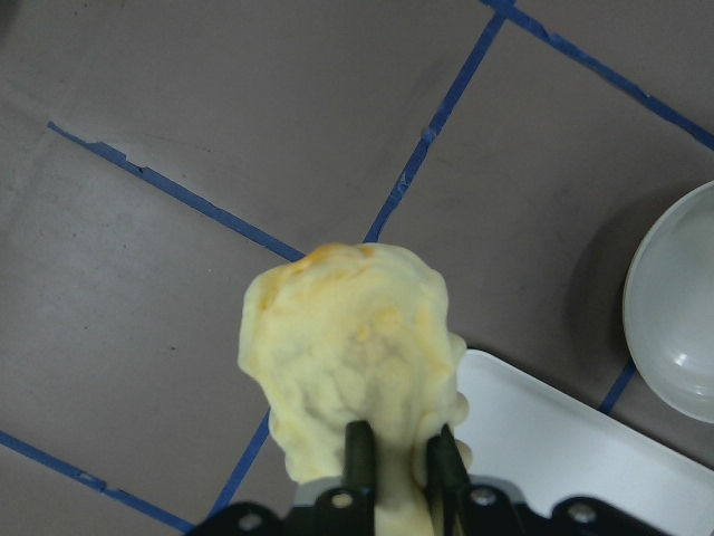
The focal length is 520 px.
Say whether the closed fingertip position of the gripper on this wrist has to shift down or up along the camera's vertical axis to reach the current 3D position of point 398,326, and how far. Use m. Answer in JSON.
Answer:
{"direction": "up", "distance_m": 0.040}

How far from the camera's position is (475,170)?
0.396 metres

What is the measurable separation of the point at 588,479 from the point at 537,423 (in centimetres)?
6.8

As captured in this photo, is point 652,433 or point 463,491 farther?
point 652,433

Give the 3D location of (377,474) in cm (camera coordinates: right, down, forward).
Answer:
(0.5, 5.6, 14.1)

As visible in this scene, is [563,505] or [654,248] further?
[654,248]

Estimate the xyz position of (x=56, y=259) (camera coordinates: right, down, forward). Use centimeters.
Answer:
(-22.8, -0.6, 38.9)

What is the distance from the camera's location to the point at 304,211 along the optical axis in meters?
0.394

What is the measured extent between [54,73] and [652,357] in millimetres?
501

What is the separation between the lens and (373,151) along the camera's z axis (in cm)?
39.0

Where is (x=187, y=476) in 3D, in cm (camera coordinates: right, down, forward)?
(-13.7, 16.6, 41.5)

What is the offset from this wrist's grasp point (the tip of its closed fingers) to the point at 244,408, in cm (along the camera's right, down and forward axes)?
(-10.2, 5.3, 25.0)

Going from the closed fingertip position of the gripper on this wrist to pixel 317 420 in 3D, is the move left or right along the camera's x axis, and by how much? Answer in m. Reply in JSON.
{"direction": "left", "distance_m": 0.024}

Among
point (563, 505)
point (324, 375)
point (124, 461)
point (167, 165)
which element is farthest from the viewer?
point (124, 461)

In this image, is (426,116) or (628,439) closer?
(426,116)

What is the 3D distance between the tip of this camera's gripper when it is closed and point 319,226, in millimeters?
255

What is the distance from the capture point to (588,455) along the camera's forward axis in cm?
42.6

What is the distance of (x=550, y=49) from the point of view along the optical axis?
387 millimetres

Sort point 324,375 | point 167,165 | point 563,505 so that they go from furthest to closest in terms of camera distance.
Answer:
1. point 167,165
2. point 324,375
3. point 563,505

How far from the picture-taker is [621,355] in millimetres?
419

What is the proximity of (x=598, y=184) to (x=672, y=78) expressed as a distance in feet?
0.317

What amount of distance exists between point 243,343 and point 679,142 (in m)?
0.391

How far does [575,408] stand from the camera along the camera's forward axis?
0.418 metres

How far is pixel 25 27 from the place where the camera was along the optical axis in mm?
368

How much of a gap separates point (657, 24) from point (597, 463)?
1.144 feet

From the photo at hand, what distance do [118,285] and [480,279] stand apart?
277 millimetres

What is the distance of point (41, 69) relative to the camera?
0.372m
